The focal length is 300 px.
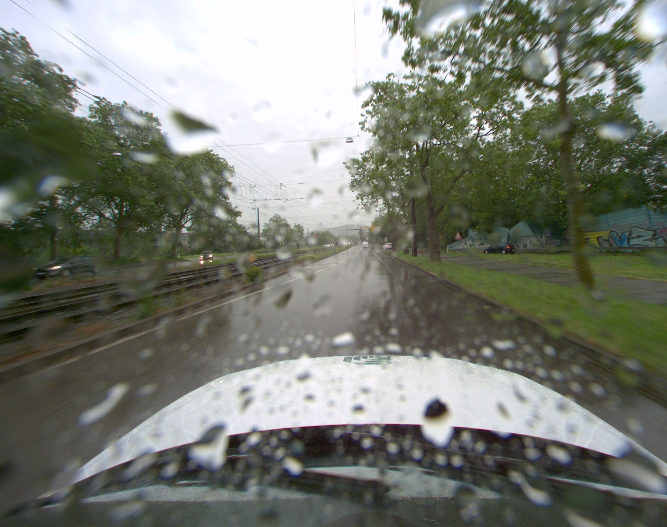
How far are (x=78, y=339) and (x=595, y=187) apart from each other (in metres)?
40.6

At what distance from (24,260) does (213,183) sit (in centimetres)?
2111

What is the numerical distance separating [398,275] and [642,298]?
21.8 meters

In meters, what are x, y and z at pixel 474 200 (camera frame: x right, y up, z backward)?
(20.97, 9.20, -41.87)

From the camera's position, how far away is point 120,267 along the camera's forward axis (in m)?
32.0

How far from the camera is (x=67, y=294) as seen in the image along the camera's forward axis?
12.1 metres

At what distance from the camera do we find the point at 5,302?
10.3 metres

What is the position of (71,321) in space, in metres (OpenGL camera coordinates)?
(-5.42, -1.16, -7.00)

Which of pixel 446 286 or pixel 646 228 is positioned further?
pixel 646 228

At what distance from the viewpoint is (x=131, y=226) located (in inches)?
1612

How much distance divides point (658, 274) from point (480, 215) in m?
34.3

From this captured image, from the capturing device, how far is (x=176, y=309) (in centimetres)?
709

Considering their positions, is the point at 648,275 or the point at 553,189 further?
the point at 553,189

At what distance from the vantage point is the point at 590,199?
1340 inches

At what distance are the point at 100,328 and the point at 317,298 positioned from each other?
4538 millimetres

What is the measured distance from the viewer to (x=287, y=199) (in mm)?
28608

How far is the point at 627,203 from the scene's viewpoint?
28043mm

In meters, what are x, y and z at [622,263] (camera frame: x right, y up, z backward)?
(16.45, -0.01, -15.38)

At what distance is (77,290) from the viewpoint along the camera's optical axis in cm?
1245

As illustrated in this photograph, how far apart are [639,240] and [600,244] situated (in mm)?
3310

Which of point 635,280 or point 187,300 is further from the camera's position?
point 635,280

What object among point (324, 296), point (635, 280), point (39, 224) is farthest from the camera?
point (39, 224)

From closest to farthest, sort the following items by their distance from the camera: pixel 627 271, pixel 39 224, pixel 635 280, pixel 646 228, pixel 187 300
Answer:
pixel 187 300 → pixel 635 280 → pixel 627 271 → pixel 646 228 → pixel 39 224
